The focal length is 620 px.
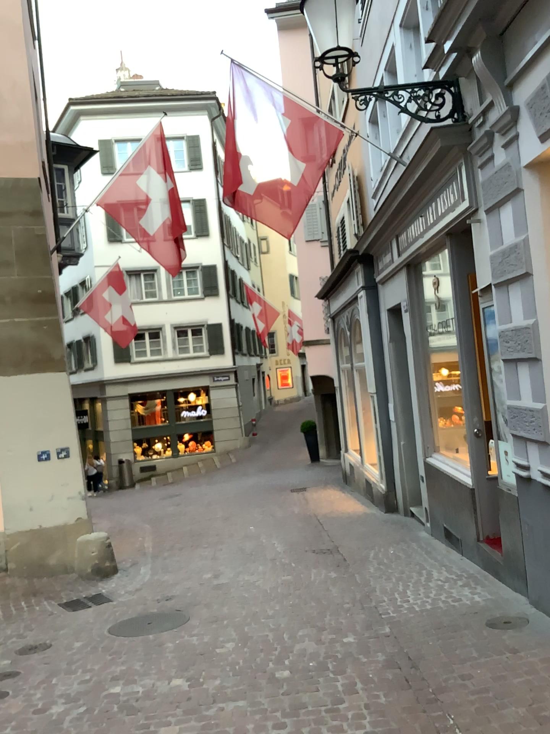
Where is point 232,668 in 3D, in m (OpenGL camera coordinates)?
(-0.27, -1.98, -3.94)

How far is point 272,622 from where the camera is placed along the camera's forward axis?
473 cm

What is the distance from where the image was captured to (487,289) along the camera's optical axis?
4488 millimetres

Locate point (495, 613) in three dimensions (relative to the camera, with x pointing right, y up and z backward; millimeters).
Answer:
(1585, -1817, -4398)

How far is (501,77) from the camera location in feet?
13.1

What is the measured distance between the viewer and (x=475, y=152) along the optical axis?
452 cm

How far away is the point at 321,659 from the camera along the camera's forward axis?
395 cm

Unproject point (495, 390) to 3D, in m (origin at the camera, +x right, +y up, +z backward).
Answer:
(1.69, -0.24, -4.68)

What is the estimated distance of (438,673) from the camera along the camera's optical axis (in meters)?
3.58

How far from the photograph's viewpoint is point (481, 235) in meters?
4.53

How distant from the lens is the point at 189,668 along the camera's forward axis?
4.02 m

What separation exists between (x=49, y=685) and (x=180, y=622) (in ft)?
3.91

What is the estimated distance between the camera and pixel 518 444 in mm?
4434

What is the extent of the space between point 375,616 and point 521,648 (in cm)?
115
